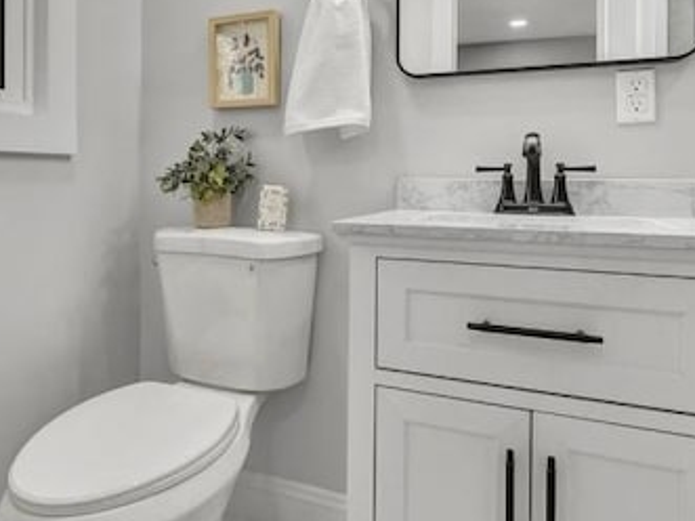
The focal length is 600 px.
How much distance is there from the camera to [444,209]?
1.52 m

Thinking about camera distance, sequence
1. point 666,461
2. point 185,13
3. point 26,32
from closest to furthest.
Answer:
point 666,461
point 26,32
point 185,13

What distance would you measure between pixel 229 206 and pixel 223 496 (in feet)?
2.59

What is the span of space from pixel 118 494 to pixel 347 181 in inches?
36.9

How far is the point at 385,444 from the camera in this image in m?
1.16

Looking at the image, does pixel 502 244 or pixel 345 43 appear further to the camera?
pixel 345 43

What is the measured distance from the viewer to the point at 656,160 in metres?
1.38

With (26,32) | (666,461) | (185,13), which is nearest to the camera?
(666,461)

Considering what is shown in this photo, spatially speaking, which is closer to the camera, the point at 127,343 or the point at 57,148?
the point at 57,148

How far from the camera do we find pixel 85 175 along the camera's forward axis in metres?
1.62

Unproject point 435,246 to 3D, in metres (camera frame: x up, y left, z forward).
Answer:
(0.03, -0.16, 1.10)

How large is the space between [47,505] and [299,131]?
0.99 meters

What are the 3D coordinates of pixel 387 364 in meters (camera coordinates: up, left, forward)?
(-0.19, -0.07, 1.15)

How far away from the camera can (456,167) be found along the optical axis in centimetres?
152

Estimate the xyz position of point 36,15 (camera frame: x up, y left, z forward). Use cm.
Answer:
(63, 80, 143)

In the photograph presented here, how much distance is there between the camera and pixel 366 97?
58.8 inches

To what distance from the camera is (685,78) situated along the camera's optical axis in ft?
4.41

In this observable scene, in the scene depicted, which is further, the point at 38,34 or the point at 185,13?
the point at 185,13

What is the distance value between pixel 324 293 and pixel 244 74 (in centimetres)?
67

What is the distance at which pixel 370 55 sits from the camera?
1536mm

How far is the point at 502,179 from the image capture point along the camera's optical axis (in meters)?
1.45

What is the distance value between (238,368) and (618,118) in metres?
1.08

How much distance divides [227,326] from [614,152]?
100 centimetres
